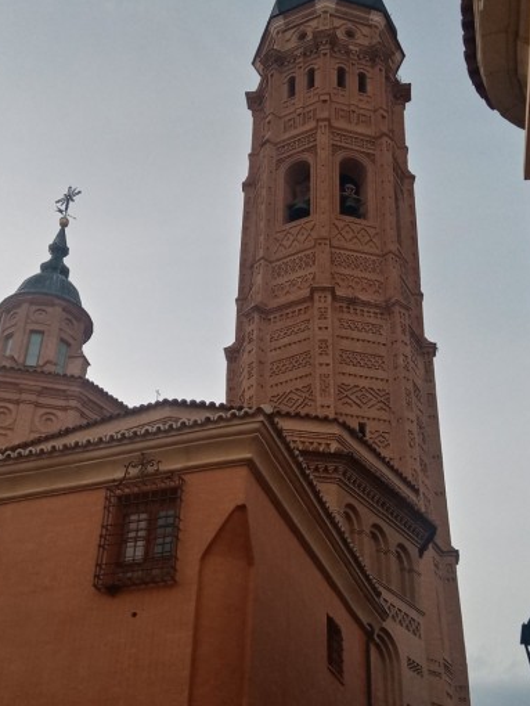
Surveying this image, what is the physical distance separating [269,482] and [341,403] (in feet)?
44.2

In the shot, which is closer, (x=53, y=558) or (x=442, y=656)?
(x=53, y=558)

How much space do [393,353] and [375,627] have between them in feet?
32.1

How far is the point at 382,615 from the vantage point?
17947 mm

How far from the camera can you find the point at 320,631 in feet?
45.3

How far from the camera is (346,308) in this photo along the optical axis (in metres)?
27.5

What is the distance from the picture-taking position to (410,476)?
24.6m

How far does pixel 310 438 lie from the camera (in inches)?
839

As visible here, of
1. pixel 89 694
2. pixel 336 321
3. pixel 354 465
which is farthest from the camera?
pixel 336 321

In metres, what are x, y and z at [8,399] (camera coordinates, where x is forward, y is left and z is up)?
(30.94, 7.81, -1.42)

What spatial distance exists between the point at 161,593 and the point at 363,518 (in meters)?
10.9

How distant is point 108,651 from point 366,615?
7.22m

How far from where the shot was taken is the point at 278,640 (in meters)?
11.8

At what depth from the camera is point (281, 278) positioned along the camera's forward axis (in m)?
28.8

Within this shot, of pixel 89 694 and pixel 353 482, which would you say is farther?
pixel 353 482

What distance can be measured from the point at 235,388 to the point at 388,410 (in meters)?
4.68

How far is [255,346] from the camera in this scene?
90.7 ft

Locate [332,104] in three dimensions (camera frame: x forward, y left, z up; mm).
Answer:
(32257, -2145, 7843)

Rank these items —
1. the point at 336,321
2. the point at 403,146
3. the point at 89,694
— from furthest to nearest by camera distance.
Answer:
1. the point at 403,146
2. the point at 336,321
3. the point at 89,694

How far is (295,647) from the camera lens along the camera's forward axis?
490 inches

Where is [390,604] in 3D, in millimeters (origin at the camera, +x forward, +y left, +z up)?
(20701, -2583, -5158)

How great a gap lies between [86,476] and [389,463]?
11831 mm
